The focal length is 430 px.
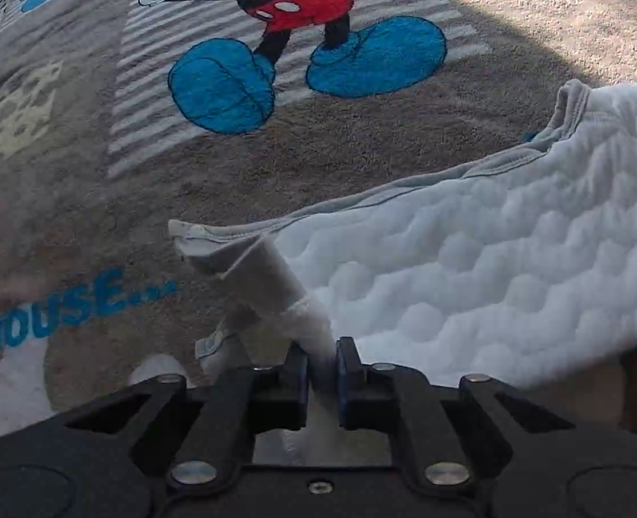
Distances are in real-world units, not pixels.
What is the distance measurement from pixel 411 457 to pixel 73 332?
9.36 inches

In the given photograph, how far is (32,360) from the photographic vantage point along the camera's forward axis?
23.1 centimetres

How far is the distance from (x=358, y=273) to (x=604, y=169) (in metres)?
0.141

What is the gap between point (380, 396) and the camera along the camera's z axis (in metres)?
0.098

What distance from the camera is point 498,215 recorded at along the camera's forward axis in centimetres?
19.2

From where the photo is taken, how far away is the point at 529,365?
0.527 ft

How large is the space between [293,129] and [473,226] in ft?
0.425

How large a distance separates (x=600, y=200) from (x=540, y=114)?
8.6 centimetres

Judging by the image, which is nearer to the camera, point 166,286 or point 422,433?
point 422,433

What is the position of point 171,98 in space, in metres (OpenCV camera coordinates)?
(-0.113, -0.122, 0.300)

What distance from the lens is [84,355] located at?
0.745 ft

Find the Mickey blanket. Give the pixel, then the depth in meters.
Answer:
(262, 120), 0.270 meters

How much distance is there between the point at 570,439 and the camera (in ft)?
0.207

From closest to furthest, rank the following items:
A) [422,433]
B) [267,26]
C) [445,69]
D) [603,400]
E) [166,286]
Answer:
[422,433]
[603,400]
[166,286]
[445,69]
[267,26]

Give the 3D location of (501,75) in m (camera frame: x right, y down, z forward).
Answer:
(0.125, -0.126, 0.257)

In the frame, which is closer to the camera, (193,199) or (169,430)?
(169,430)

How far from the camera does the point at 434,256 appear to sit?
0.627ft

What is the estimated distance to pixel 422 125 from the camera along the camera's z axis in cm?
24.8
